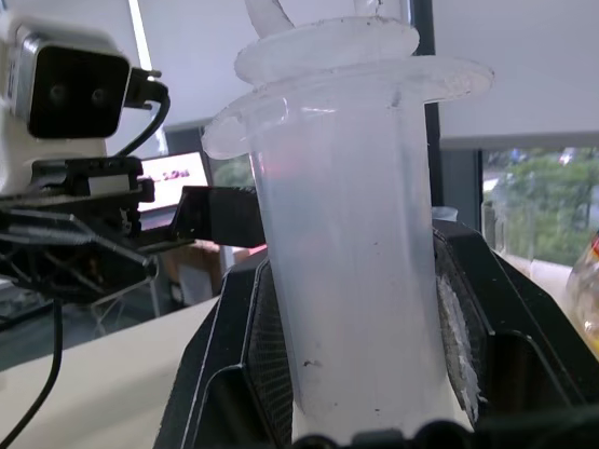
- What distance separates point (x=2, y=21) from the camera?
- Point (x=2, y=21) appears at a camera distance of 15.7 centimetres.
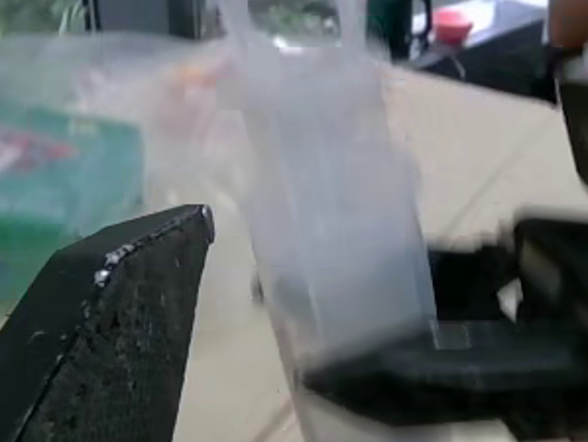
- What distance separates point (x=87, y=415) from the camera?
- Point (x=87, y=415) appears at a camera distance of 7.2 centimetres.
